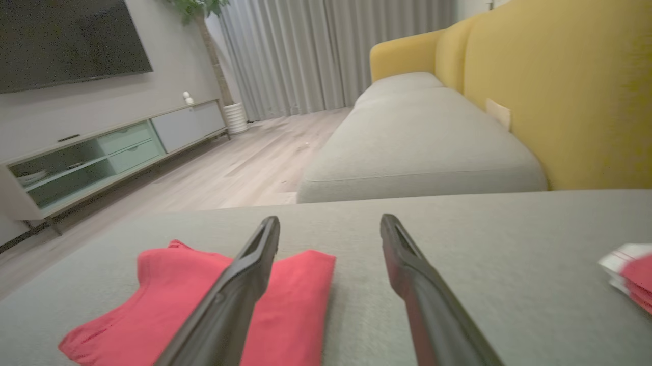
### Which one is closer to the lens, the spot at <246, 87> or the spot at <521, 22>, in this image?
spot at <521, 22>

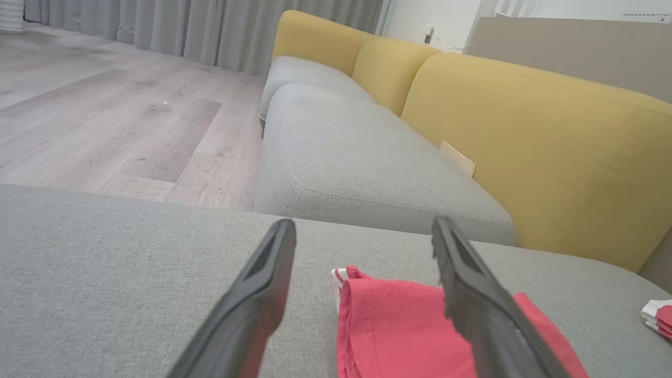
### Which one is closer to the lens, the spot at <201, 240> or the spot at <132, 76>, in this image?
spot at <201, 240>

